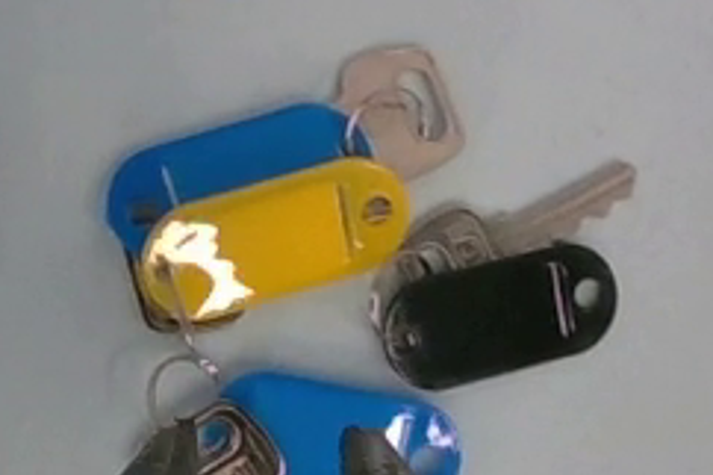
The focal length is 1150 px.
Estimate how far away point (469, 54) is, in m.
0.227
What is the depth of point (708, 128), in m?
0.239
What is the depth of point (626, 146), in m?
0.235
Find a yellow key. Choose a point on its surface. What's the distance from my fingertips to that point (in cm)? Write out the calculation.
Where the fingertips would meet: at (264, 456), depth ~ 14.9 cm
Yellow key: at (322, 222), depth ~ 20.8 cm
Ahead = object depth - fingertip depth = 20.8 - 14.9 = 5.9 cm
Right of the fingertips ~ 1.0 cm
Down from the fingertips ~ -3.5 cm
Straight-line distance = sqrt(ahead**2 + right**2 + down**2) = sqrt(5.9**2 + 1.0**2 + (-3.5)**2) = 6.9 cm
